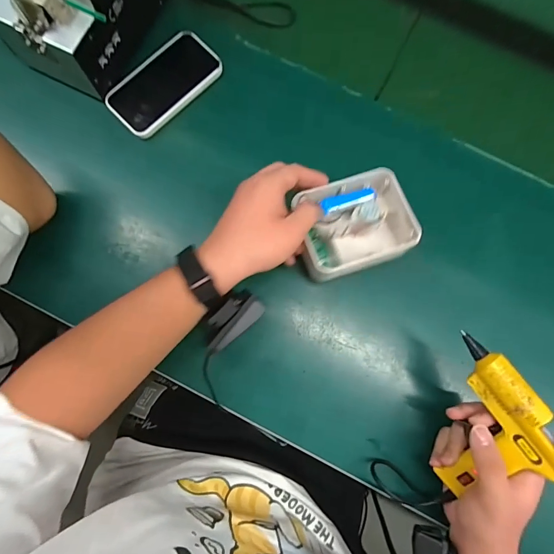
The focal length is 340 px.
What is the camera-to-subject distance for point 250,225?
32.3cm

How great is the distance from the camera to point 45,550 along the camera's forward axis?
0.207 meters

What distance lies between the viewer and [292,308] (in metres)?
0.418

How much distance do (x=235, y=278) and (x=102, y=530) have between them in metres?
0.218

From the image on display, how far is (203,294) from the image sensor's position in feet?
1.026

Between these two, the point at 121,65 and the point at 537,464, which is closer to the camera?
the point at 537,464

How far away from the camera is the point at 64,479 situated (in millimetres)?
278

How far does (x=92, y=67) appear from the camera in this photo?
41.7 centimetres

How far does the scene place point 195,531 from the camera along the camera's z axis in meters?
0.280

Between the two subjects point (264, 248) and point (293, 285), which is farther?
point (293, 285)

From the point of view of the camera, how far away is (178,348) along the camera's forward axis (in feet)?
1.180

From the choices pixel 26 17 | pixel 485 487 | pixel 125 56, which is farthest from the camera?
pixel 125 56

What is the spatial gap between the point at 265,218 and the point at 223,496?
309 mm

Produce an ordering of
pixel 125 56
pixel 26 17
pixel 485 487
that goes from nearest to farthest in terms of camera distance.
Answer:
pixel 485 487, pixel 26 17, pixel 125 56

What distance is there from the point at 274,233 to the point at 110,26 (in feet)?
1.078

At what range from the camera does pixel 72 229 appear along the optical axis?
446 mm

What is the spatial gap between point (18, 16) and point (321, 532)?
69.2 centimetres

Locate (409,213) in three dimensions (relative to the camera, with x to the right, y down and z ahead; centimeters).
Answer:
(14.8, -7.0, 39.0)

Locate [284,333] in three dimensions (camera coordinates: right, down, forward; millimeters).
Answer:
(9, 70, 416)

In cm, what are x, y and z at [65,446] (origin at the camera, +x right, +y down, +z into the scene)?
(-18.6, 14.9, 29.2)

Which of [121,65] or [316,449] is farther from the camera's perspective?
[121,65]

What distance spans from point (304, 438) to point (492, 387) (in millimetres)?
205

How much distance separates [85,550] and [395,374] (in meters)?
0.337
